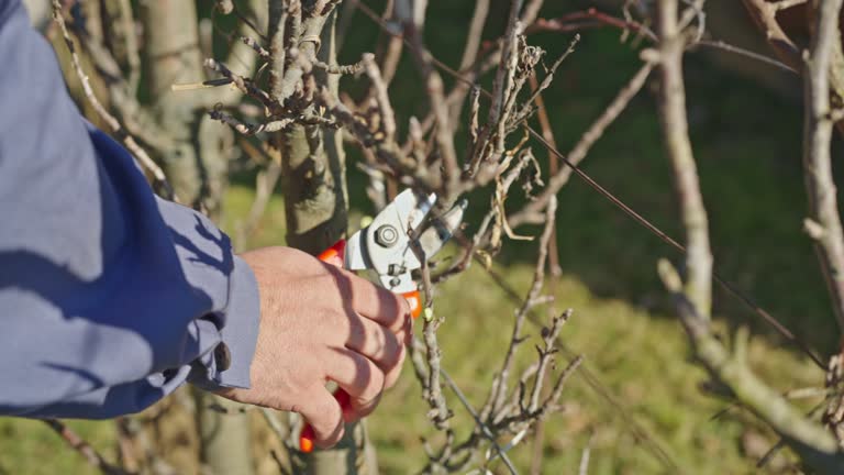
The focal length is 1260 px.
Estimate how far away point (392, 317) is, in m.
0.808
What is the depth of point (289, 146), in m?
0.797
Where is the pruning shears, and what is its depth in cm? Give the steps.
Location: (393, 255)
Edges: (299, 449), (431, 194)
Size in pixels = √((431 - 299)² + (449 - 194)²) = 287 px
Actual size ≈ 19.0 cm
Depth = focal length · actual size / size in pixels = 1260 · 19.0 / 287 = 83.4 cm
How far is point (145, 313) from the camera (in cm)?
69.8
